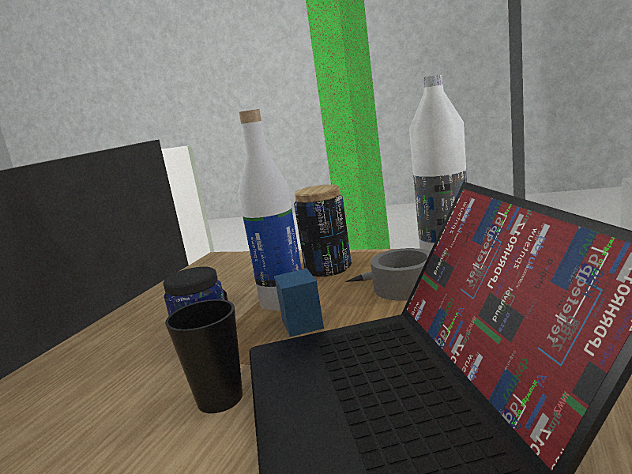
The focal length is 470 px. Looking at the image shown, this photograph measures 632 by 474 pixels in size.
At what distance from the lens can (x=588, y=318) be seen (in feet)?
1.172

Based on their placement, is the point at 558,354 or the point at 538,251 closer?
the point at 558,354

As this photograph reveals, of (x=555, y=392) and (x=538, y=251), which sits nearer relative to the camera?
(x=555, y=392)

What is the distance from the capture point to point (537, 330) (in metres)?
0.400

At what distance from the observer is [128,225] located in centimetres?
97.4

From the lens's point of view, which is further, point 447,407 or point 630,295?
point 447,407

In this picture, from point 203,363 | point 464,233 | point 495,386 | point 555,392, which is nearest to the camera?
point 555,392

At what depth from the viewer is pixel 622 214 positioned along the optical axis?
2354 millimetres

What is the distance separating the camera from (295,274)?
0.666m

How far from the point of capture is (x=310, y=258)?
834mm

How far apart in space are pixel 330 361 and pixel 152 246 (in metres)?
0.634

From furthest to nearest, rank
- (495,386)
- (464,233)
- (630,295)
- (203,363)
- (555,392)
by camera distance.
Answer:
(464,233) > (203,363) > (495,386) > (555,392) > (630,295)

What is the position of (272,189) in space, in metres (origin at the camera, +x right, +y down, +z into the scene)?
(-0.062, -0.068, 0.681)

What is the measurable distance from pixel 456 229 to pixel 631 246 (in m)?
0.240

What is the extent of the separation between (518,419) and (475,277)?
0.160 meters

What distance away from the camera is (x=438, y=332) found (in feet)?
1.758

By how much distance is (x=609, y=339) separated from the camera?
0.336 metres

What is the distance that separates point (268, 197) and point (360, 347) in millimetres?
254

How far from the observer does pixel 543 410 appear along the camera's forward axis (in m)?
0.367

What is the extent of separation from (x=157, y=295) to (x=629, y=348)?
2.464ft

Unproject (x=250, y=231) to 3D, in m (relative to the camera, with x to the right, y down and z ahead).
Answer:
(-0.099, -0.008, 0.705)

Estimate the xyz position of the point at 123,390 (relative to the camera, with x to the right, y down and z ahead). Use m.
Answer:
(-0.234, 0.187, 0.572)

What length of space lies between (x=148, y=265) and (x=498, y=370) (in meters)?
0.800
